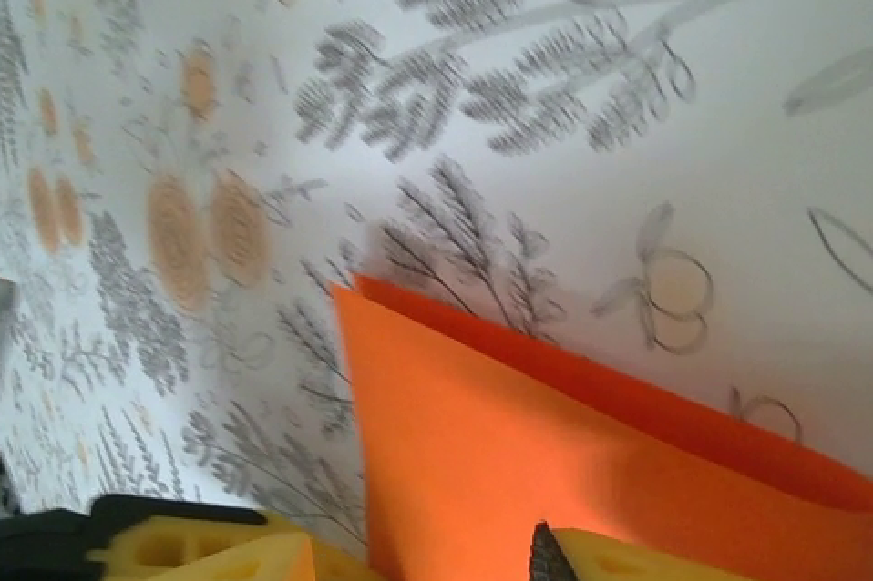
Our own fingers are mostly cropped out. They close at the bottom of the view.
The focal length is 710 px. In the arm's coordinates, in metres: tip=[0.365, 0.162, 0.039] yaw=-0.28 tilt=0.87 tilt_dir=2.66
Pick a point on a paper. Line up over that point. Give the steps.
Paper: at (560, 438)
Where the gripper would land: (562, 484)
Gap right in the image ≈ -0.001 m
Gap up in the image ≈ 0.008 m
Image right, in the arm's axes = (cos(yaw), sin(yaw)) = (cos(-0.28), sin(-0.28)) = (0.961, -0.276)
Image up, in the arm's axes = (-sin(yaw), cos(yaw)) = (0.276, 0.961)
Move = gap right × image right + gap up × image up = -0.001 × (0.961, -0.276) + 0.008 × (0.276, 0.961) = (0.001, 0.008) m
Goal = tip + move = (0.365, 0.162) + (0.001, 0.008) = (0.366, 0.170) m
Length of the move = √(0.001² + 0.008²) = 0.008 m
Lined up already (within 0.02 m)? 0.008 < 0.02, so yes
